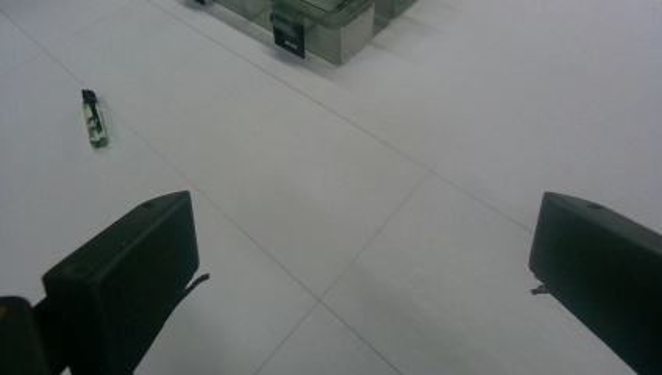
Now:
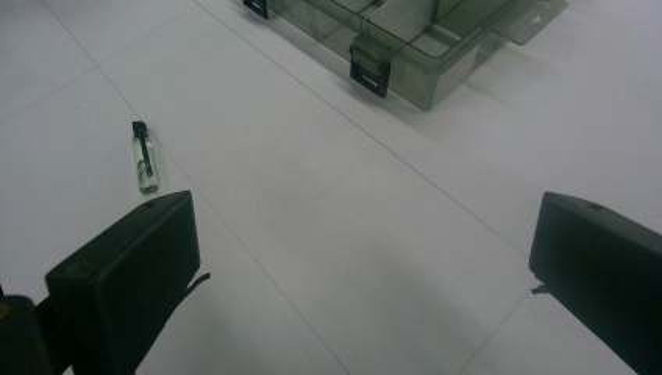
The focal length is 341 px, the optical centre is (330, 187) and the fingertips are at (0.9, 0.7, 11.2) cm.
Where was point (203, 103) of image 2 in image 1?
[148, 75]
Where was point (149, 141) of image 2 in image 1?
[98, 107]
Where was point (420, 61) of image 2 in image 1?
[324, 18]
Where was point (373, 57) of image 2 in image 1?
[288, 20]
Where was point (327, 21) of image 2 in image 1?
[255, 2]
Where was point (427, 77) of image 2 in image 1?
[331, 31]
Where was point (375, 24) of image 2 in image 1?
out of view
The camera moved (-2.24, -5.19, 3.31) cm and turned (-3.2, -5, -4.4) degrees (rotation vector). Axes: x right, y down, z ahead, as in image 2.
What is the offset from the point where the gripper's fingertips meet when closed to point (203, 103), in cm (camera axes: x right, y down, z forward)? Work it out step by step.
Match in image 1: (148, 75)
Lens distortion: small
With the camera's turn undone = (148, 75) rotated by (3.2, 5, 4.4) degrees = (191, 46)
Parallax in y = 46 - 103 = -57 px
Pixels from centre = 46 - 187 = -141 px
Depth = (focal length · move down - pixels from centre · move ahead) / parallax = (341 · (-5.19) - (-141) · 3.31) / (-57) = (-1769.79 - (-466.71)) / (-57) = -1303.08 / (-57) = 22.9 cm
Right of the camera = (x - centre x) · depth / focal length = (203 - 330) · 22.9 / 341 = -8.5 cm
Down from the camera = (y - centre y) · depth / focal length = (103 - 187) · 22.9 / 341 = -5.6 cm
Offset = (right, down, depth) - fingertips = (-8.5, -5.6, 22.9) - (0.9, 0.7, 11.2) = (-9.4, -6.3, 11.7) cm
Between the fingers? no
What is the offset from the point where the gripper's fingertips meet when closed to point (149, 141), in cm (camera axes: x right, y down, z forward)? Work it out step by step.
Match in image 1: (98, 107)
Lens distortion: small
With the camera's turn undone = (98, 107) rotated by (3.2, 5, 4.4) degrees = (143, 75)
Parallax in y = 75 - 141 = -66 px
Pixels from centre = 75 - 187 = -112 px
Depth = (focal length · move down - pixels from centre · move ahead) / parallax = (341 · (-5.19) - (-112) · 3.31) / (-66) = (-1769.79 - (-370.72)) / (-66) = -1399.07 / (-66) = 21.2 cm
Right of the camera ≈ -11.4 cm
Down from the camera ≈ -2.8 cm
Offset = (right, down, depth) - fingertips = (-11.4, -2.8, 21.2) - (0.9, 0.7, 11.2) = (-12.3, -3.5, 10.0) cm
Between the fingers? no
